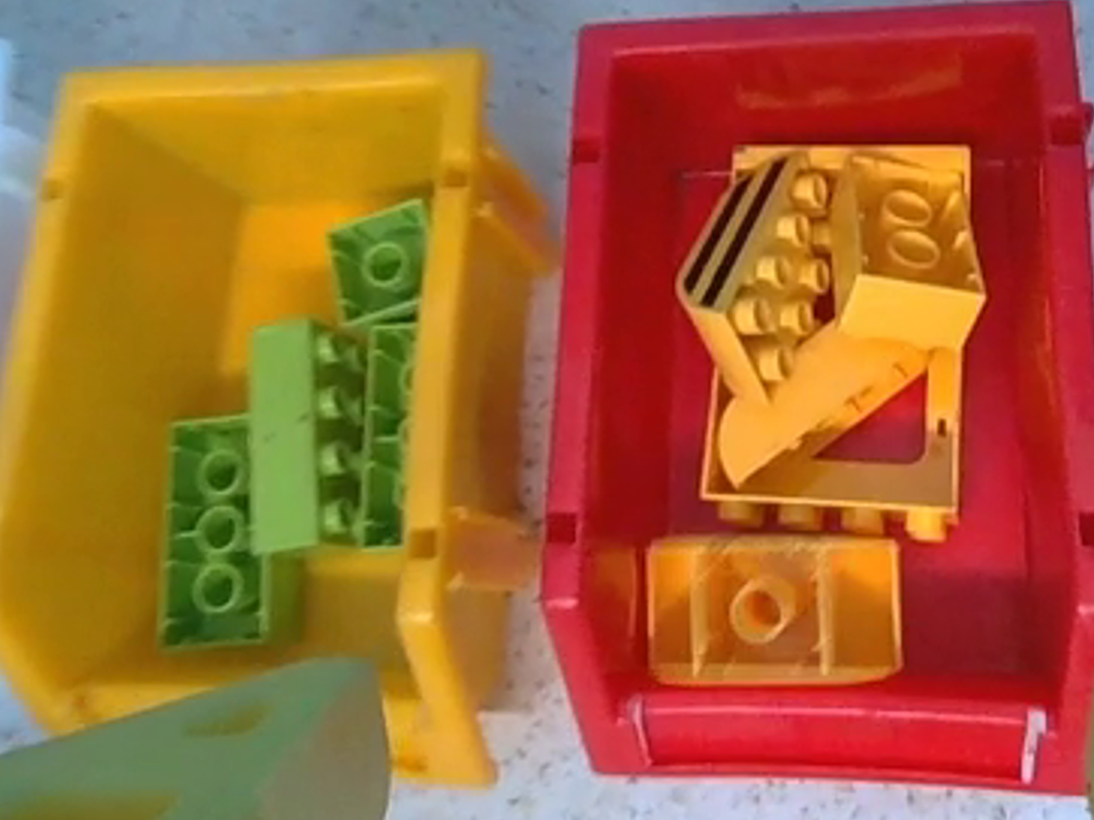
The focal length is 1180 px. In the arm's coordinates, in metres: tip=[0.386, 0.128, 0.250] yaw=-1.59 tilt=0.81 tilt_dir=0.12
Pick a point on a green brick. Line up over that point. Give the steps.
Green brick: at (224, 595)
Spot straight below the gripper: (859, 704)
Offset right in the picture: about -0.177 m
Offset up in the picture: about 0.030 m
Picture right, in the arm's axes = (cos(yaw), sin(yaw)) = (cos(-1.59), sin(-1.59)) = (-0.019, -1.000)
Picture up, in the arm's axes = (-sin(yaw), cos(yaw)) = (1.000, -0.019)
Move = offset right * picture right + offset up * picture up = -0.177 * (-0.019, -1.000) + 0.030 * (1.000, -0.019) = (0.033, 0.176) m
Target = tip + move = (0.386, 0.128) + (0.033, 0.176) = (0.419, 0.304) m
Distance to move = sqrt(0.033^2 + 0.176^2) = 0.179 m
Lined up to begin with (within 0.02 m)? 0.179 >= 0.02, so no
